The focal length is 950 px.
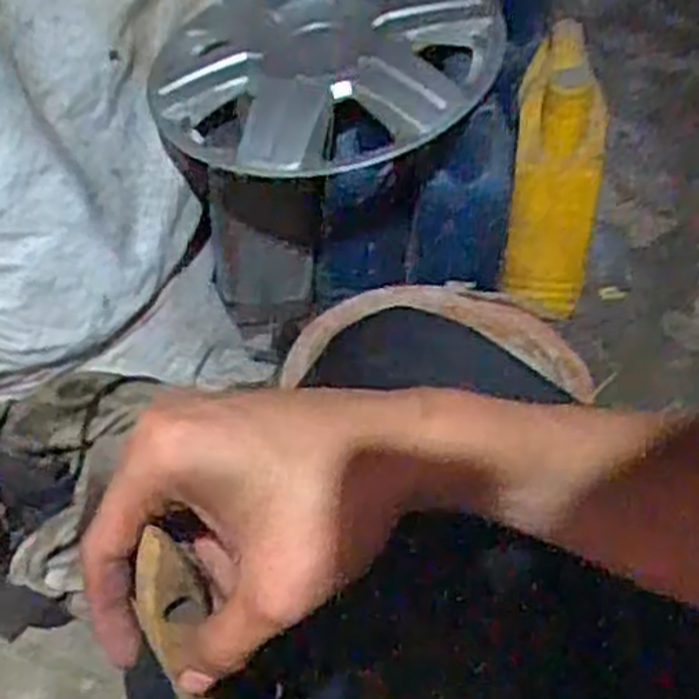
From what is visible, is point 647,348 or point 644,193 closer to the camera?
point 647,348

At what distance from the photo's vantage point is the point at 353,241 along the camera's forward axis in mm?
1054

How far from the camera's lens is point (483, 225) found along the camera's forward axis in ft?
3.48

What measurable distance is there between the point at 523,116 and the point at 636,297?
1.020 ft

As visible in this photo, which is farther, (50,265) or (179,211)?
(179,211)

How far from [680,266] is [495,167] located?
12.09 inches

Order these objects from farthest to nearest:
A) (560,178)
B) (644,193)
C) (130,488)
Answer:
(644,193) > (560,178) > (130,488)

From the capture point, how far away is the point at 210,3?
1.02 metres

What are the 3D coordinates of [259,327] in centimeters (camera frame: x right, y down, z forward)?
(-10.3, -2.5, 108.6)

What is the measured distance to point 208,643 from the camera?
0.31 meters

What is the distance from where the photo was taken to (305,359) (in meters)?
0.88

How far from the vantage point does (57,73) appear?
0.92m

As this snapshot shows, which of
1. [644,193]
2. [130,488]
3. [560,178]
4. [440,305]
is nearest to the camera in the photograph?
[130,488]

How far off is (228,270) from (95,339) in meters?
0.19

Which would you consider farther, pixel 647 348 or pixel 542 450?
pixel 647 348

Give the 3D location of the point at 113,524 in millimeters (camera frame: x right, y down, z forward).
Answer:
(-75, 56, 296)

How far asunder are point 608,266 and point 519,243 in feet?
0.48

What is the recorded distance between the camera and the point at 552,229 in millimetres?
1028

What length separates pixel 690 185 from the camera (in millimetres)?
1333

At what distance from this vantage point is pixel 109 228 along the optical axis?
94.6cm

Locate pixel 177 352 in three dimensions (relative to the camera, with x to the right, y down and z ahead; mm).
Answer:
(-184, 3, 1005)

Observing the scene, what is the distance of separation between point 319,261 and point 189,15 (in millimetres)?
299

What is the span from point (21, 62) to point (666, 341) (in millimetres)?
719
